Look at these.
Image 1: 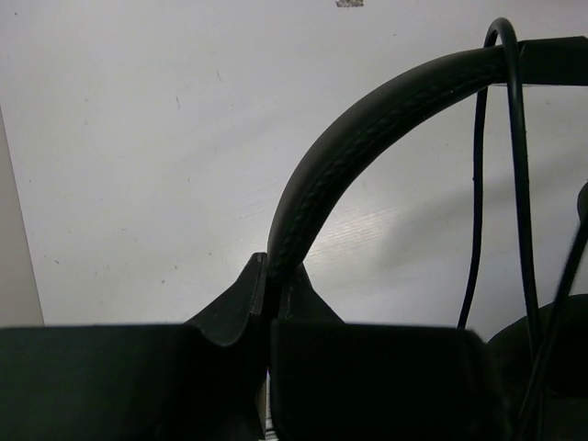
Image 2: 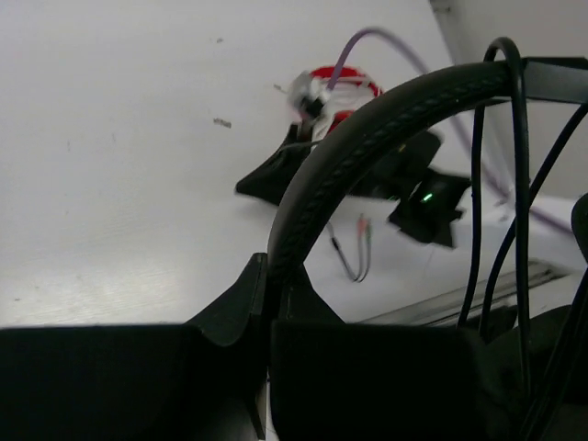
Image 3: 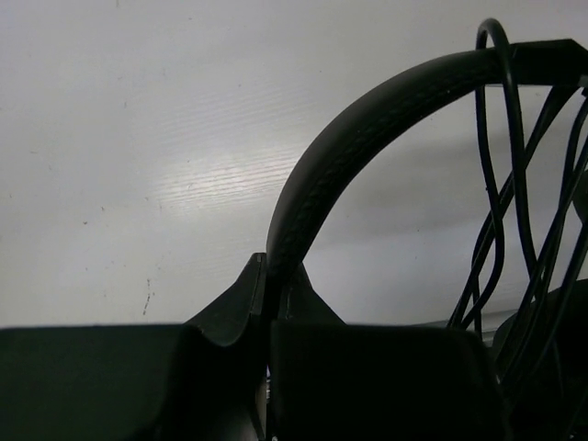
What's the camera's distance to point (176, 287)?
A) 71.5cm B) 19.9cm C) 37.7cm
C
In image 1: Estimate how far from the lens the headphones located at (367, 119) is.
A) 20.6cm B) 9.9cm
B
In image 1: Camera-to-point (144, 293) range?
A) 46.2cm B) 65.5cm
A
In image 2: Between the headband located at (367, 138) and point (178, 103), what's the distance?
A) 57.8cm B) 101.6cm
A
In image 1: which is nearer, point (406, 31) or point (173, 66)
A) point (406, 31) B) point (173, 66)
A
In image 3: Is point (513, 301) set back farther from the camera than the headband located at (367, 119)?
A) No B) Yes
B
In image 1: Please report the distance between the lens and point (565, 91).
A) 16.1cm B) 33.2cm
B
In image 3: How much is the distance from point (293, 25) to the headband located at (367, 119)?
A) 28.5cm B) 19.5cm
A
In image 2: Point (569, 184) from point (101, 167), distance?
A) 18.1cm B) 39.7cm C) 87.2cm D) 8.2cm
C
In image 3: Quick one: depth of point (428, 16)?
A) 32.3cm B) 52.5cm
A
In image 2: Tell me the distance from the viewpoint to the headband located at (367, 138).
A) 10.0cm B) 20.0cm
A
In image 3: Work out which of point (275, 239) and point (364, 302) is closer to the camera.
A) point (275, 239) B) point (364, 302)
A
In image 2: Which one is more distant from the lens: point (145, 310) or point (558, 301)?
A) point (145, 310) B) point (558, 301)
B
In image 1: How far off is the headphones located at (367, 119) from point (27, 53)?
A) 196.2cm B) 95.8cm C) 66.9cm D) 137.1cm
C
